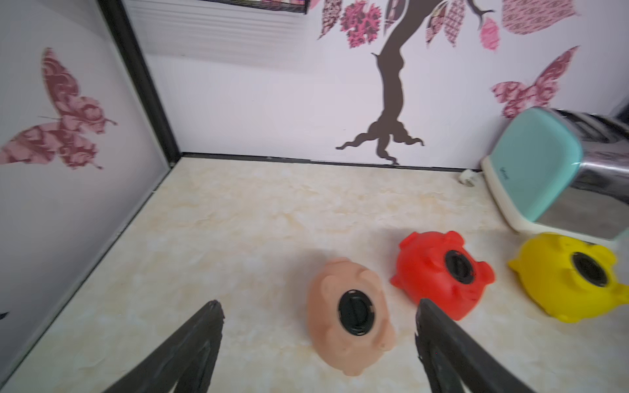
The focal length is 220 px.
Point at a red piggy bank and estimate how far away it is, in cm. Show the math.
Location: (440, 273)
Edges: (414, 302), (464, 242)
Apparent span = √((464 − 414)² + (302 − 242)²) = 78 px
Real span ≈ 11.5 cm
Depth = focal length × real span / apparent span = 220 × 11.5 / 78 = 32.4 cm
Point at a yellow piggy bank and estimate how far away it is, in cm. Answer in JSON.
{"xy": [568, 280], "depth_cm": 31.1}
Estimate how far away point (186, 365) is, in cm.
7.3
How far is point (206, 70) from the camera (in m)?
0.496
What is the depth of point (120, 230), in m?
0.422
